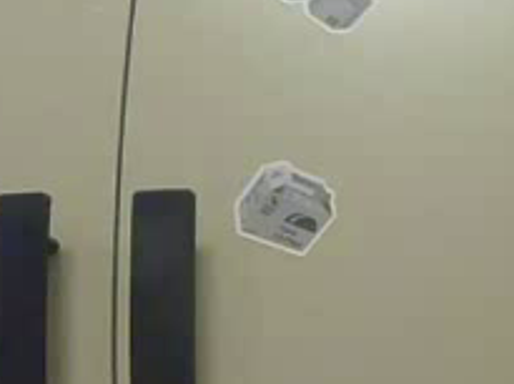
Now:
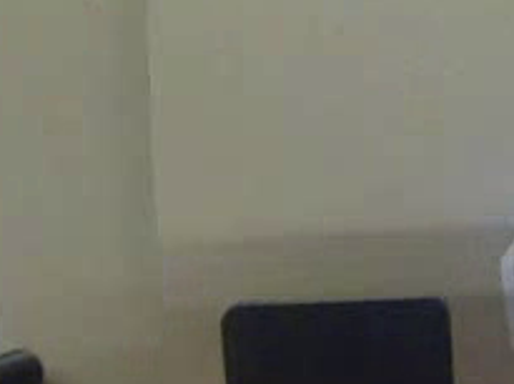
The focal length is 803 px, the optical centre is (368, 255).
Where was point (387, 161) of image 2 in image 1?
[195, 166]
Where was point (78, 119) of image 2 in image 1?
[87, 148]
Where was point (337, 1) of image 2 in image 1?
[184, 110]
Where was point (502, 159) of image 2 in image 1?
[234, 166]
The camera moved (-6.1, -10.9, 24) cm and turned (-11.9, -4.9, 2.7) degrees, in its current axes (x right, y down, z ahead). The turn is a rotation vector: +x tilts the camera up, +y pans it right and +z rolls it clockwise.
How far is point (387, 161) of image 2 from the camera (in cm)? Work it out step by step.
Match in image 1: (195, 166)
Lens distortion: too large to triangulate
Depth by eye ≈ 14.0 cm
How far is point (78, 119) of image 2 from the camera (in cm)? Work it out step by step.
Match in image 1: (87, 148)
Lens distortion: too large to triangulate
Depth by eye ≈ 15.0 cm
